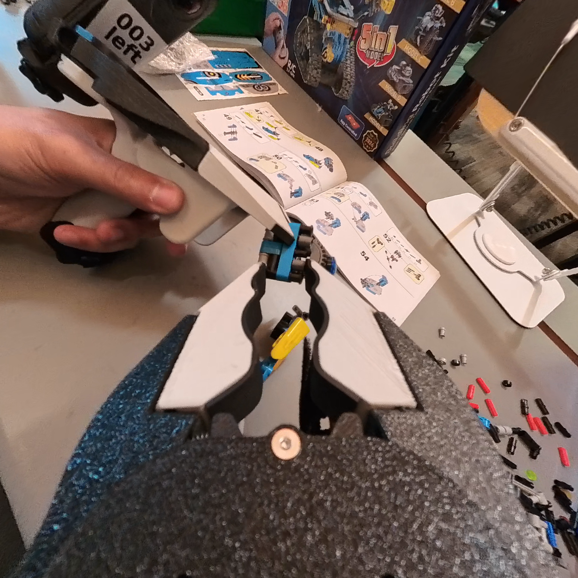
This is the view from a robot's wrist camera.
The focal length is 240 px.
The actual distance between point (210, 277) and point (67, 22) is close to 169 mm.
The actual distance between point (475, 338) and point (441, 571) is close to 321 mm.
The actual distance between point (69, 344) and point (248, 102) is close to 391 mm.
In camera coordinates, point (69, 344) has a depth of 169 mm.
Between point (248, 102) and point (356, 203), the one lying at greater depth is point (248, 102).
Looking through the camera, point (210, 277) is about 224 mm away.
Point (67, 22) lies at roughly 131 mm from the camera.
